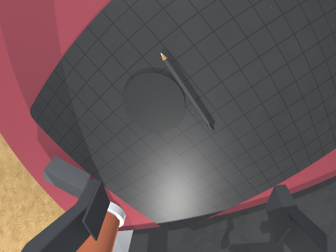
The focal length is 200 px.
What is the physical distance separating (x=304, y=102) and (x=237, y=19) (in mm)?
161

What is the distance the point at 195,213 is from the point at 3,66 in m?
0.50

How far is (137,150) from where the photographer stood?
329 mm

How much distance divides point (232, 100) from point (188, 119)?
7.0 cm

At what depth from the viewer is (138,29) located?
0.23 metres

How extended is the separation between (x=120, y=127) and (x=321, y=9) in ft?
1.14

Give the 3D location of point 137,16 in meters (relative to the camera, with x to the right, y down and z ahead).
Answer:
(-0.041, -0.137, 0.224)

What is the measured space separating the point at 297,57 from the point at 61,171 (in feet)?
1.46

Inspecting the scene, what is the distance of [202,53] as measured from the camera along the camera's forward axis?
239 mm

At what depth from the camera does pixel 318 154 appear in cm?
29.2

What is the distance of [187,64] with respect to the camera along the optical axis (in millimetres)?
249

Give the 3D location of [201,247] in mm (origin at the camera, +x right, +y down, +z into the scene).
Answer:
(102, 398, 558)

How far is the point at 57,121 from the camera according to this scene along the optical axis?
1.049ft

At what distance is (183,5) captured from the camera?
211 millimetres

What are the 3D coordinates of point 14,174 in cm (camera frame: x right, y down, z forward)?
(-42.6, 12.9, 42.2)

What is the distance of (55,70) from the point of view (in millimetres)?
272

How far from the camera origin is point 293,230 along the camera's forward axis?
81 millimetres

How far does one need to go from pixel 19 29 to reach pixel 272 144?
47.1 centimetres
